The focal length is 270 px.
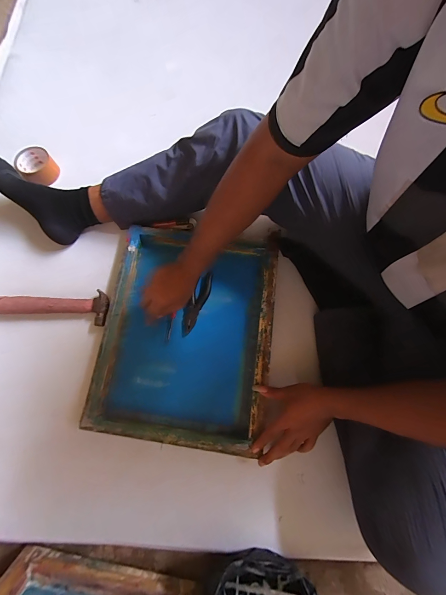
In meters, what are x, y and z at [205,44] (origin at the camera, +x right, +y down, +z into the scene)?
(-0.066, -0.973, 1.031)

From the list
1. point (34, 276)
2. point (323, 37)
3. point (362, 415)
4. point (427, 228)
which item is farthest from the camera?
point (34, 276)

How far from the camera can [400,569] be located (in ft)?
1.123

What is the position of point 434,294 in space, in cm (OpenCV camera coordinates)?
(26.6, -0.4, 33.7)

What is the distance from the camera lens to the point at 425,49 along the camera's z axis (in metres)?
0.204

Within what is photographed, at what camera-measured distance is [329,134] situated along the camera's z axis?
0.325m

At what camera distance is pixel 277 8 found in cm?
108.9

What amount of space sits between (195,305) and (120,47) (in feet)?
3.151

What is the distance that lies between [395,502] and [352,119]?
489mm

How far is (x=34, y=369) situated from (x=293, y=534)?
0.606 m

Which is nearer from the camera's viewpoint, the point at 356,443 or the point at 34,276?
the point at 356,443

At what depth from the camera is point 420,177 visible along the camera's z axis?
0.921 feet

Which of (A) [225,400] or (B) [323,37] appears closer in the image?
(B) [323,37]

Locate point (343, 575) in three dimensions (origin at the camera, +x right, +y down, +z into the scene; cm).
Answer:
(22.3, 51.5, 49.7)

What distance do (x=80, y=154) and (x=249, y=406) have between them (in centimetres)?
108.3

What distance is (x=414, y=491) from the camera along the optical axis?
359 mm

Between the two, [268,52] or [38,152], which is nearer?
[38,152]

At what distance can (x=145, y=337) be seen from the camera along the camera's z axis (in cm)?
58.7

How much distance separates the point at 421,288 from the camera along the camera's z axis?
357 millimetres

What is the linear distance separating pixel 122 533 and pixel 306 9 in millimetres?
1816

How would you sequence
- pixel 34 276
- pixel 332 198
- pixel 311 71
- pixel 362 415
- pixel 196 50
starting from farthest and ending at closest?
pixel 196 50 > pixel 34 276 > pixel 332 198 > pixel 362 415 > pixel 311 71

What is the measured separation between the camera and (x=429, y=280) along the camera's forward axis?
0.339 m

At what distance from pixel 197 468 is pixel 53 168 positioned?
79.0cm
